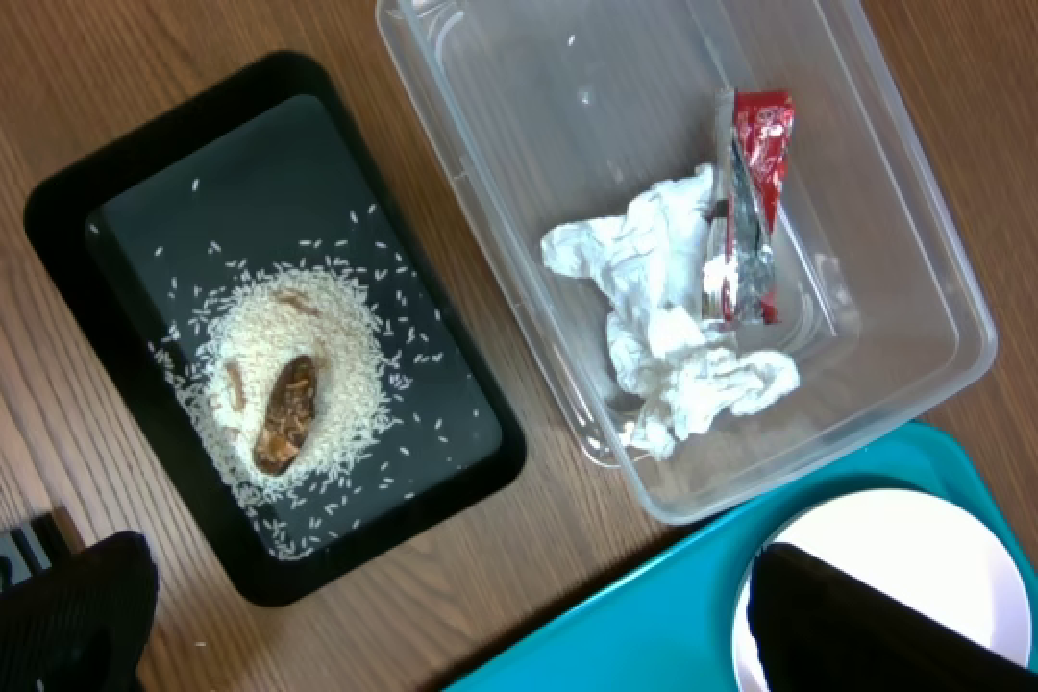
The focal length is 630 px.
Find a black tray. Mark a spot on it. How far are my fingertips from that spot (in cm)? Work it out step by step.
Where the fingertips would meet: pixel (449, 569), depth: about 9.5 cm
Black tray: pixel (258, 141), depth: about 36.8 cm
Ahead = object depth - fingertip depth = 36.8 - 9.5 = 27.3 cm
Right of the fingertips: about -11.6 cm
Down from the fingertips: about -15.6 cm
Total distance = sqrt(ahead^2 + right^2 + down^2) = sqrt(27.3^2 + (-11.6)^2 + (-15.6)^2) = 33.5 cm
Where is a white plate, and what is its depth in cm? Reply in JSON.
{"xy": [896, 537], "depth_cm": 39.6}
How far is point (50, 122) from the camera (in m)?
0.364
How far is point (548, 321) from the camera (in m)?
0.372
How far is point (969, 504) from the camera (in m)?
0.402
